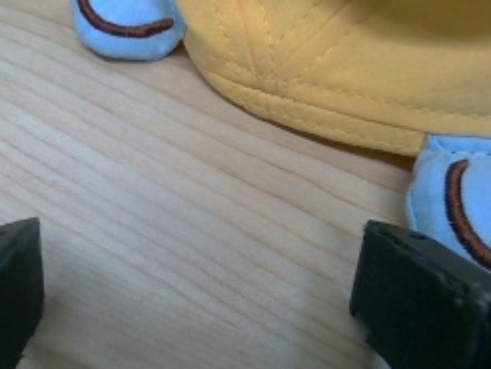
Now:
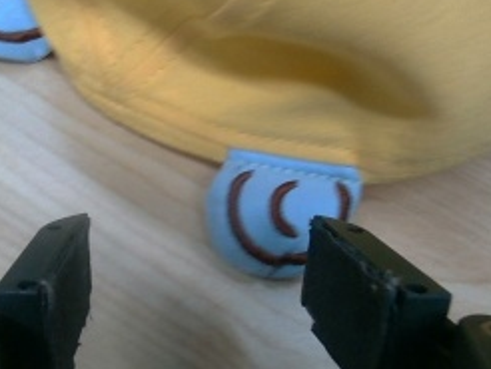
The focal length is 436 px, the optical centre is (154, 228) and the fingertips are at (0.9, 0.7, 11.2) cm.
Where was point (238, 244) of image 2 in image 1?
[468, 252]
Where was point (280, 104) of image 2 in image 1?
out of view
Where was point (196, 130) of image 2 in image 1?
[380, 117]
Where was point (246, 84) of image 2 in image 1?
[460, 50]
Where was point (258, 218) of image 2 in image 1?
out of view
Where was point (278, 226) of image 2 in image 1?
out of view
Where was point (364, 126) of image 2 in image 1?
out of view
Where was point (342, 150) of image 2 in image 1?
out of view
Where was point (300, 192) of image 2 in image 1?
out of view
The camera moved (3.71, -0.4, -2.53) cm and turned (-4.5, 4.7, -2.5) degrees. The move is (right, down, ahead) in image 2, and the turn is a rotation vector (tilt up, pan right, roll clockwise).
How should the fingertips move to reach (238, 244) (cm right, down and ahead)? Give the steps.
Same point in image 1: (468, 252)
Lens distortion: small
With the camera's turn undone = (468, 252) rotated by (4.5, -4.7, 2.5) degrees = (415, 230)
Disparity in x = 415 - 238 = 177 px
Pixels from centre = 415 - 154 = 261 px
Depth = (focal length × move right - pixels from centre × move ahead) / disparity = (436 × 3.71 - 261 × (-2.53)) / 177 = (1617.56 - (-660.33)) / 177 = 2277.89 / 177 = 12.9 cm
Right of the camera = (x - centre x) × depth / focal length = (238 - 154) × 12.9 / 436 = 2.5 cm
Down from the camera = (y - centre y) × depth / focal length = (244 - 228) × 12.9 / 436 = 0.5 cm
From the fingertips = (right, down, depth) - fingertips = (2.5, 0.5, 12.9) - (0.9, 0.7, 11.2) = (1.6, -0.2, 1.7) cm
Between the fingers? no
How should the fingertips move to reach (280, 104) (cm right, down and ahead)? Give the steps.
Same point in image 1: out of view, so can't triangulate
Estimated depth ≈ 12.5 cm
Right of the camera = (x - centre x) × depth / focal length = (280 - 154) × 12.5 / 436 = 3.6 cm
Down from the camera = (y - centre y) × depth / focal length = (104 - 228) × 12.5 / 436 = -3.6 cm
From the fingertips = (right, down, depth) - fingertips = (3.6, -3.6, 12.5) - (0.9, 0.7, 11.2) = (2.7, -4.3, 1.3) cm
Between the fingers? no
